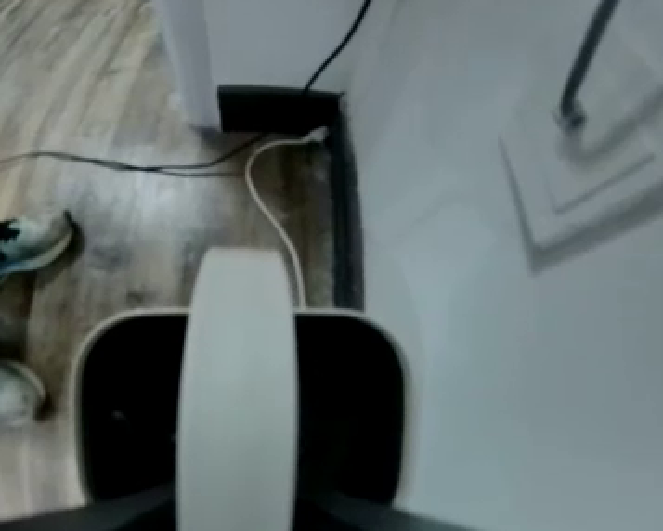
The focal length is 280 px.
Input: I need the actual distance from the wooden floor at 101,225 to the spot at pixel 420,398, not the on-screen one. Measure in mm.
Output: Straight line: 521 mm.
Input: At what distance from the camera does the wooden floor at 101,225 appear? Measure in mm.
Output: It's roughly 383 mm from the lens.
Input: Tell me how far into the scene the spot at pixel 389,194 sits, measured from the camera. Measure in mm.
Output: I'd estimate 320 mm.
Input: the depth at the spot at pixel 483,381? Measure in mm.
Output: Roughly 156 mm from the viewpoint.
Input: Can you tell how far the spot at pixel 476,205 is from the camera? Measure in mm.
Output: 188 mm from the camera.
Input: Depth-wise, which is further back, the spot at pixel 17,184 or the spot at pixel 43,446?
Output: The spot at pixel 17,184, I'd say.
